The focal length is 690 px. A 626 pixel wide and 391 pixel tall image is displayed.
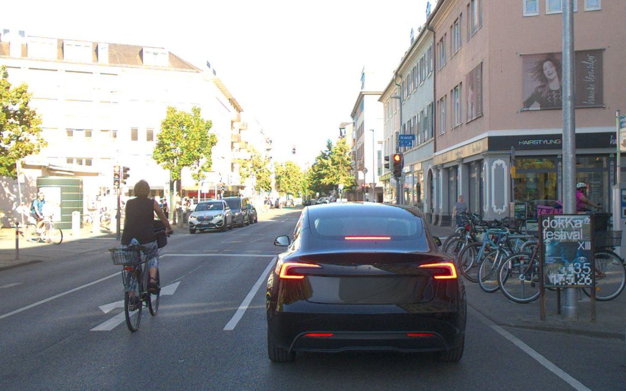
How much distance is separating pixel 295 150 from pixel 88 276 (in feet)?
165

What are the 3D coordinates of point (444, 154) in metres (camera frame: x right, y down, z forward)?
(7.03, -2.08, 36.54)

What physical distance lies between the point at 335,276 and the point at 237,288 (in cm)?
632

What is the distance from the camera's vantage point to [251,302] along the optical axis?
33.8 feet

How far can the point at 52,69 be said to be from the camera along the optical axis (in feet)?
258

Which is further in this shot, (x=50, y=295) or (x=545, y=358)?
(x=50, y=295)

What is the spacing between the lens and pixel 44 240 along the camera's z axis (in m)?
27.8

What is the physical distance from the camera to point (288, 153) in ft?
213

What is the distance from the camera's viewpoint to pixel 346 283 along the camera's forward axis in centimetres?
572

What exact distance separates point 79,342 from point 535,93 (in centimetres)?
2269

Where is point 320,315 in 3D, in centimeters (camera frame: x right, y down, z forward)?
(6, 95, 572)

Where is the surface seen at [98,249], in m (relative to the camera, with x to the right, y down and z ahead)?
(-7.49, 1.80, 24.44)

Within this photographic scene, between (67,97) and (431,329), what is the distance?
80133 millimetres

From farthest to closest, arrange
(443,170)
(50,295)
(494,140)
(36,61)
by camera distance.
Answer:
(36,61), (443,170), (494,140), (50,295)

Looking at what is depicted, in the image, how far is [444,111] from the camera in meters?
36.6

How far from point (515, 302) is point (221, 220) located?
1021 inches

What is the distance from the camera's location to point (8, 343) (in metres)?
7.58

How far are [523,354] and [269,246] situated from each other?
1565 cm

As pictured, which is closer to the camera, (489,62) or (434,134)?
(489,62)

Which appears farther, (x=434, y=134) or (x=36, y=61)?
(x=36, y=61)

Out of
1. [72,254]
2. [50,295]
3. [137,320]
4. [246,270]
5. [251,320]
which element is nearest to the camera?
[137,320]

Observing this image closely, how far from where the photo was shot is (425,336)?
222 inches

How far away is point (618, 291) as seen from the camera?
10.1 m
